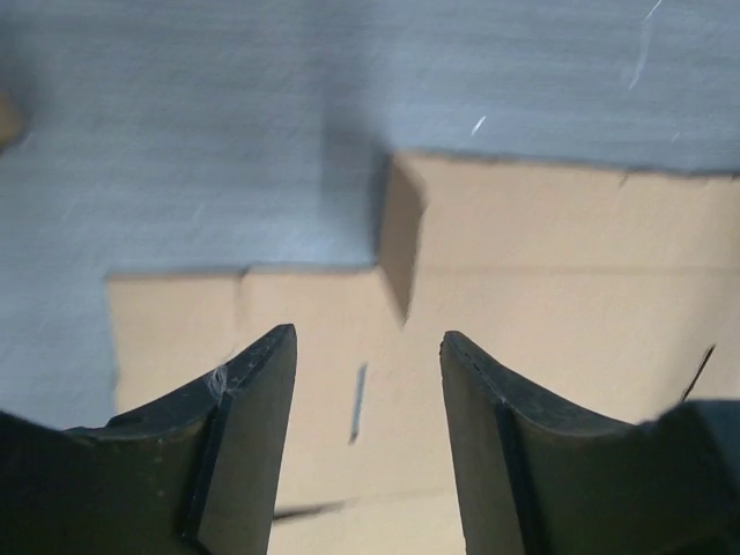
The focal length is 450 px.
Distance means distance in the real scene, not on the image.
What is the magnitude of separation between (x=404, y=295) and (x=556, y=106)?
0.372 ft

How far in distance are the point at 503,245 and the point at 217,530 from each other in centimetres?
19.8

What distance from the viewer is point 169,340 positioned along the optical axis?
222 millimetres

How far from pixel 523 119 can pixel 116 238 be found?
18.9cm

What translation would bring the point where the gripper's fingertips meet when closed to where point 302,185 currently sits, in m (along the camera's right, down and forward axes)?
(-0.028, -0.059, 0.051)

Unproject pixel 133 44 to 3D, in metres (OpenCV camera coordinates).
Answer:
(-0.086, -0.086, 0.163)

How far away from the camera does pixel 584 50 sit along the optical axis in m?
0.199

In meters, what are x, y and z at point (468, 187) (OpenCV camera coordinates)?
(0.047, -0.044, 0.218)

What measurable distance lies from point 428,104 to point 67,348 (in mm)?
201

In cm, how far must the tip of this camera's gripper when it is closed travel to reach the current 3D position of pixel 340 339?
9.6

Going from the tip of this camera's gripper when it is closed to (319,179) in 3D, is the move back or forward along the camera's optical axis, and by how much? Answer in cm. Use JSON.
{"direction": "forward", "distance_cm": 5.2}

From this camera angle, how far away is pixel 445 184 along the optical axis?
0.705ft

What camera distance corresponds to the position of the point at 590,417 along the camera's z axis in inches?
2.94

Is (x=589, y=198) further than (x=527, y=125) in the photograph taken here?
Yes

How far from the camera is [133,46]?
0.163 m

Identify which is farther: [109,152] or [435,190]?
[435,190]

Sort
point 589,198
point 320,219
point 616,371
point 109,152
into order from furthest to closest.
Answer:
point 616,371 > point 589,198 > point 320,219 > point 109,152

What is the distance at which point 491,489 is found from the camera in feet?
0.283

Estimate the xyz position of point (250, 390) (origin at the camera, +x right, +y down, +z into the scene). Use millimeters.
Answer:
(-25, 23, 94)

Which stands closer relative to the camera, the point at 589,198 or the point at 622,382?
the point at 589,198

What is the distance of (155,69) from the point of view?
0.168m

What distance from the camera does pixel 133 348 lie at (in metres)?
0.219

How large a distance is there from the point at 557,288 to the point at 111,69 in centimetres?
23.9

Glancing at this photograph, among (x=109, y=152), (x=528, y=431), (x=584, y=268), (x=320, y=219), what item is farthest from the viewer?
(x=584, y=268)

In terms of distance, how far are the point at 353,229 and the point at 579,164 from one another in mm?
119

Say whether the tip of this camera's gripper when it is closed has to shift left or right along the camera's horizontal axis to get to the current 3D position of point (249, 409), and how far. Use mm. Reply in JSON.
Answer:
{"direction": "left", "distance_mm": 23}

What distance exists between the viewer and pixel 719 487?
3.5cm
